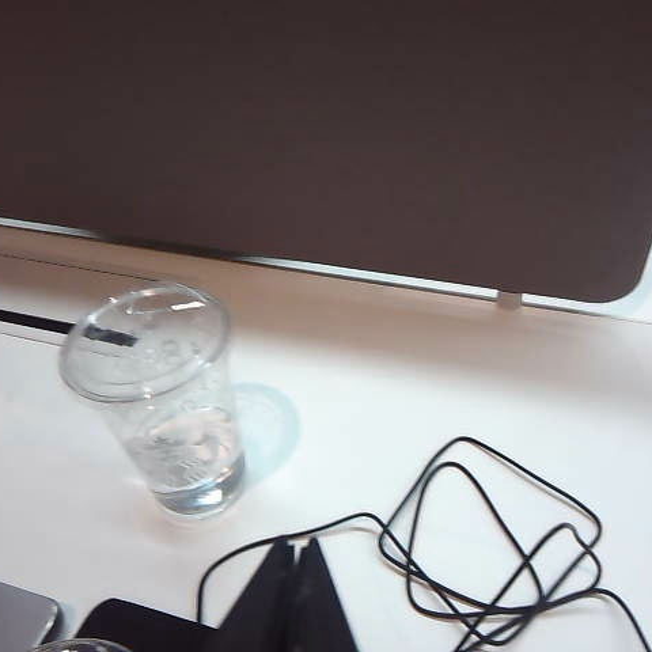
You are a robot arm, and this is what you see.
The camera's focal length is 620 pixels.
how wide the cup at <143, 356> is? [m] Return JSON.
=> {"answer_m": 0.079}
